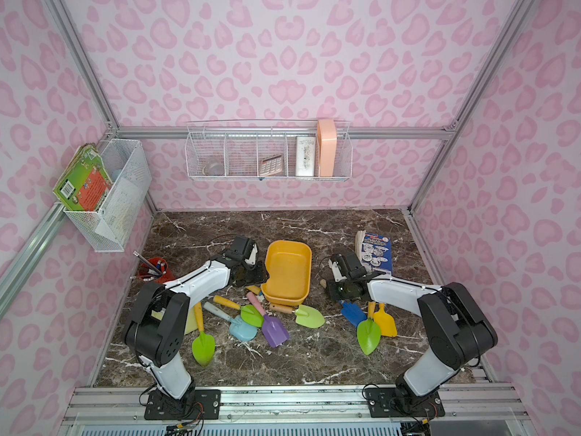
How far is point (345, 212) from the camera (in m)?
1.226
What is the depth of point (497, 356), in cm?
82.5
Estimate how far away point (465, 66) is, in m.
0.835
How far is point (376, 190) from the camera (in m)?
1.204
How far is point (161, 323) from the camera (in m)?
0.475
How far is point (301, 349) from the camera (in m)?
0.849
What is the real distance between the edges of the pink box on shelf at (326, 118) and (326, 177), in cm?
18.4
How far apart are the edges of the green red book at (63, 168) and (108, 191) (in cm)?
15.5
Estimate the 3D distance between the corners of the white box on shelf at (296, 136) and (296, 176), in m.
0.138
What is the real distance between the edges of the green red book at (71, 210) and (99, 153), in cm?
18.2
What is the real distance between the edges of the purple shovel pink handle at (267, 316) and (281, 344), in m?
0.095
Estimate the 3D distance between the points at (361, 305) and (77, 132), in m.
1.052
